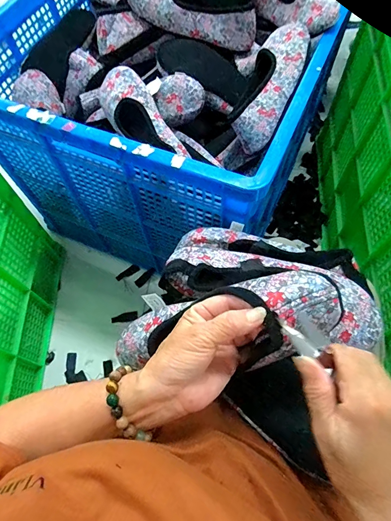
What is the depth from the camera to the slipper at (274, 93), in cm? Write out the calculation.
Edges: (294, 23), (246, 154)
Physical span across the line of sight ≈ 26.1 cm
Apparent span = √((294 - 246)² + (154 - 23)²) = 140 px
Focal length ≈ 340 px
Distance = focal length · physical span / apparent span = 340 · 26.1 / 140 = 63.4 cm
